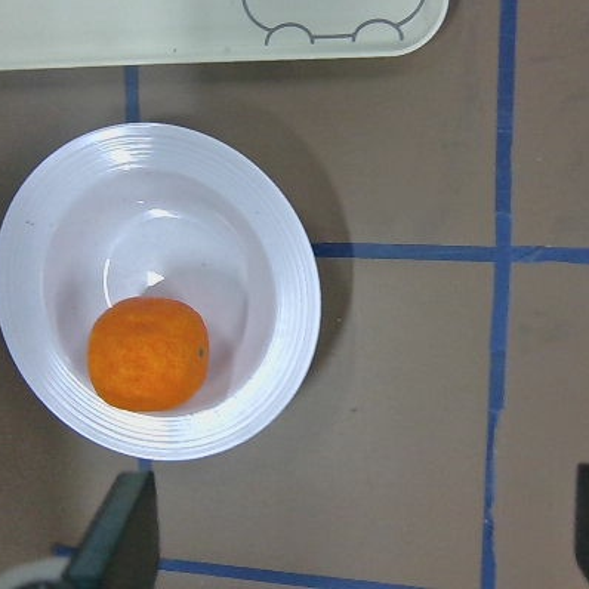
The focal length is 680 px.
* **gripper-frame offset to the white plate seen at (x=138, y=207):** 12.9 cm left, 4.8 cm up, 30.6 cm forward.
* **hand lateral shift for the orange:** 11.1 cm left.
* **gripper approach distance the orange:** 25.3 cm.
